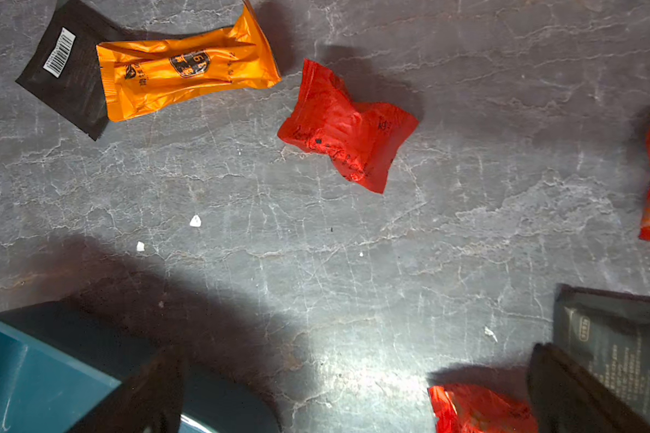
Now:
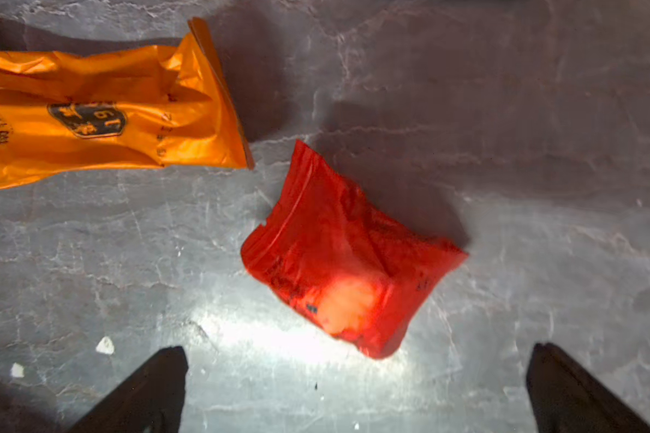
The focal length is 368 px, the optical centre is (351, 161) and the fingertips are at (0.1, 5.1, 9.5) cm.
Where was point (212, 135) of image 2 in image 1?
[257, 59]
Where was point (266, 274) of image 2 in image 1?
[292, 136]
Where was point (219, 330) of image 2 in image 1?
[267, 199]
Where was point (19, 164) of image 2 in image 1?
[153, 93]
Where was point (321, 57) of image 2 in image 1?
[316, 21]
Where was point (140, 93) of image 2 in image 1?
[216, 46]
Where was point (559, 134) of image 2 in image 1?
[465, 42]
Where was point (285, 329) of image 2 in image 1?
[308, 192]
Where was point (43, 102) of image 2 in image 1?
[166, 57]
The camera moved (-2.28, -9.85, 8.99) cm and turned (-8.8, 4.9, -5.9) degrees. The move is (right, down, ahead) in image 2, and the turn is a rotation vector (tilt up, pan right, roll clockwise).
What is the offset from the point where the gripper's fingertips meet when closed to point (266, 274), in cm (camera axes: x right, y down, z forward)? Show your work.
Match in image 1: (292, 136)
Lens distortion: small
With the camera's turn undone = (292, 136) rotated by (8.8, -4.9, 5.9) degrees = (263, 69)
Shift in y = 69 - 274 = -205 px
Pixels from centre = 69 - 161 = -92 px
Depth = (focal length · move down - pixels from centre · move ahead) / shift = (368 · (-9.85) - (-92) · 8.99) / (-205) = (-3624.8 - (-827.08)) / (-205) = -2797.72 / (-205) = 13.6 cm
Right of the camera ≈ -3.2 cm
Down from the camera ≈ 3.9 cm
Offset = (right, down, depth) - fingertips = (-3.2, 3.9, 13.6) - (0.1, 5.1, 9.5) = (-3.3, -1.2, 4.1) cm
Between the fingers? no
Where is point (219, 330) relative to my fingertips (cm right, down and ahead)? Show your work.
Match in image 1: (267, 199)
Lens distortion: small
With the camera's turn undone = (267, 199) rotated by (8.8, -4.9, 5.9) degrees = (233, 132)
Shift in y = 132 - 330 = -198 px
Pixels from centre = 132 - 161 = -29 px
Depth = (focal length · move down - pixels from centre · move ahead) / shift = (368 · (-9.85) - (-29) · 8.99) / (-198) = (-3624.8 - (-260.71)) / (-198) = -3364.09 / (-198) = 17.0 cm
Right of the camera ≈ -6.1 cm
Down from the camera ≈ 7.3 cm
Offset = (right, down, depth) - fingertips = (-6.1, 7.3, 17.0) - (0.1, 5.1, 9.5) = (-6.2, 2.2, 7.5) cm
Between the fingers? no
